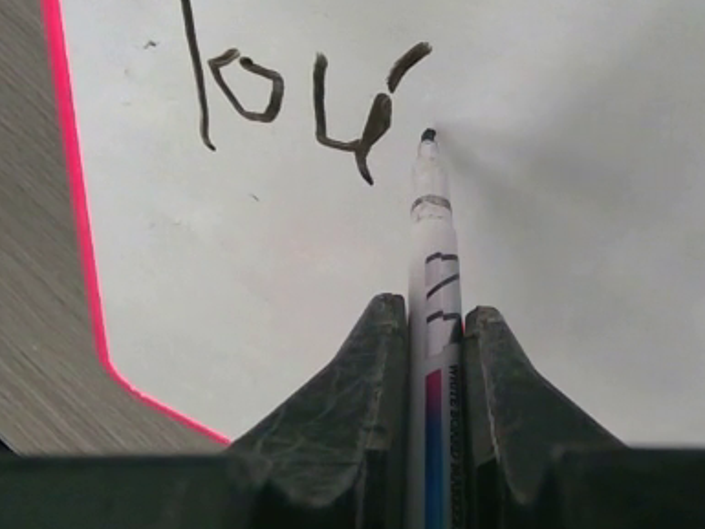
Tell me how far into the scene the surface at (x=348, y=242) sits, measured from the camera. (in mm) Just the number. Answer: 239
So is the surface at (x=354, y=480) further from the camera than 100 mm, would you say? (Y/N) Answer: N
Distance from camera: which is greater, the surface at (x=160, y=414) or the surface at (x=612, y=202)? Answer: surface at (x=160, y=414)
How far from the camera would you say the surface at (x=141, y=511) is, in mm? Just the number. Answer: 35
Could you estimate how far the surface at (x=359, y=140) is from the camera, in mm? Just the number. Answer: 209
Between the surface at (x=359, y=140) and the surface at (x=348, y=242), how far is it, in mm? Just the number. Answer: 41
